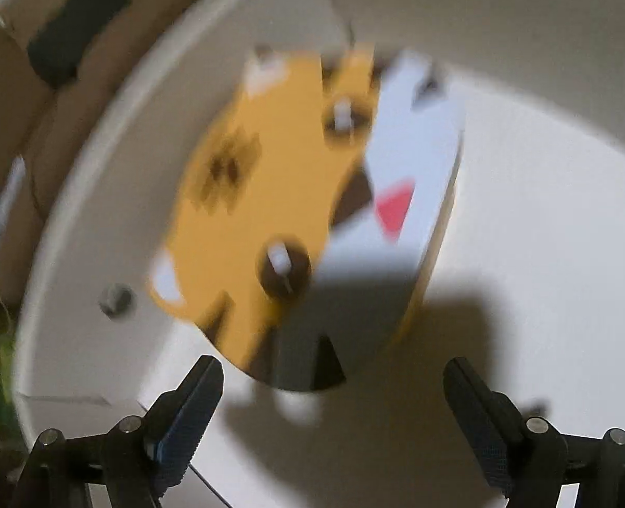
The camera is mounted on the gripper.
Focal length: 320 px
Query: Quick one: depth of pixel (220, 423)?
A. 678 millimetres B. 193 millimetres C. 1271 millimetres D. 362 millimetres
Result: B. 193 millimetres
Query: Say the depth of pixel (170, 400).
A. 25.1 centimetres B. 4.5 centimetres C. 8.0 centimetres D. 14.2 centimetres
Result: C. 8.0 centimetres
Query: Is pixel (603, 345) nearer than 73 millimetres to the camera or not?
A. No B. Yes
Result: A. No
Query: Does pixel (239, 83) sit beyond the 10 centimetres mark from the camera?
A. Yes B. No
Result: A. Yes
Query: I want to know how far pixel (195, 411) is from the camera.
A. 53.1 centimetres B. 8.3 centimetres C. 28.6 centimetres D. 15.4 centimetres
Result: B. 8.3 centimetres
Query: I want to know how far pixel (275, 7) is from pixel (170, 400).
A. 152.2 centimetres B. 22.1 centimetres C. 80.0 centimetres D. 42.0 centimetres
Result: B. 22.1 centimetres
